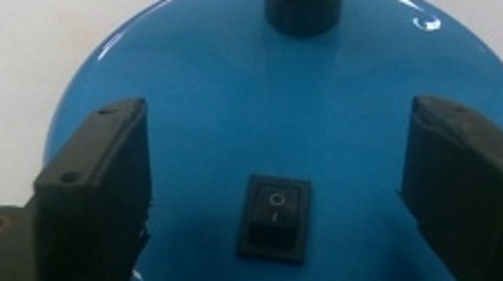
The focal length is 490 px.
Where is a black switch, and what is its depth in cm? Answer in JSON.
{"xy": [278, 197], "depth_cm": 11.2}
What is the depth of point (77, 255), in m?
0.069
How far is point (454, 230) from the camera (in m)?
0.081
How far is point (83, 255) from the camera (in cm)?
6.9
